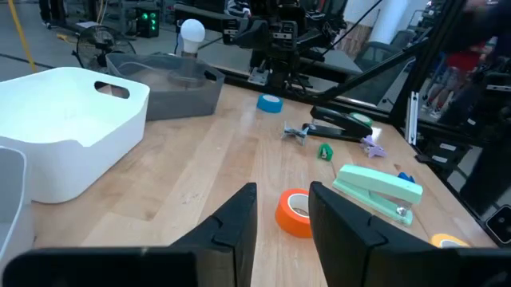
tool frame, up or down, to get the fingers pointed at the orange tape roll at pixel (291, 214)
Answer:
It's down.
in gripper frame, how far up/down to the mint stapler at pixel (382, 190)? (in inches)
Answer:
Move 5.1 inches down.
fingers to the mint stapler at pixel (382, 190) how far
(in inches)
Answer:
I estimate 12.3 inches.
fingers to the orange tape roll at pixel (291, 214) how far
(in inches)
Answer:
I estimate 8.0 inches.
